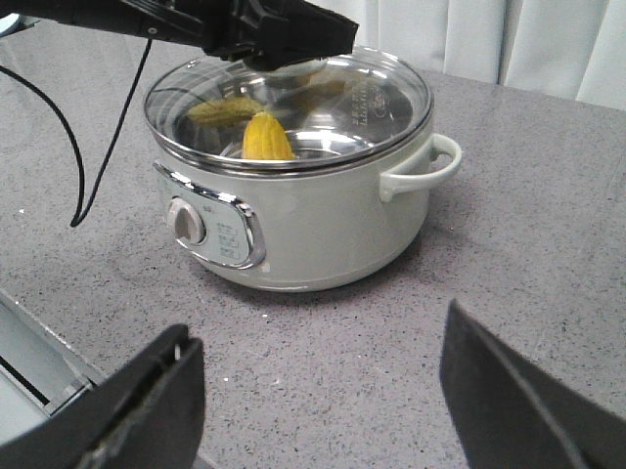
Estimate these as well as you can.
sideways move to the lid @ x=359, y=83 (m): right 0.043
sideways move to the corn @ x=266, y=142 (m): left 0.045
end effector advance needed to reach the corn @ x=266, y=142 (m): 0.341
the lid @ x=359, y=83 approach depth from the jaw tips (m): 0.399
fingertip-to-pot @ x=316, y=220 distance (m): 0.233
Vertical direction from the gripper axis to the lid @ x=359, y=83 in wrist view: up
